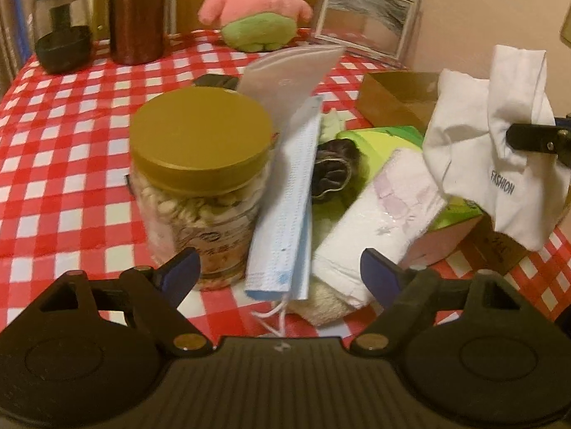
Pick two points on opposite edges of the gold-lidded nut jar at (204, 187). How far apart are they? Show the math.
Physical size ≈ 8.8 cm
Edges: (130, 180), (262, 193)
Apparent size = √((262 - 130)² + (193 - 180)²) = 133 px
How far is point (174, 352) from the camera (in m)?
0.05
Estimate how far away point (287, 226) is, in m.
0.20
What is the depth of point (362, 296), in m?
0.19
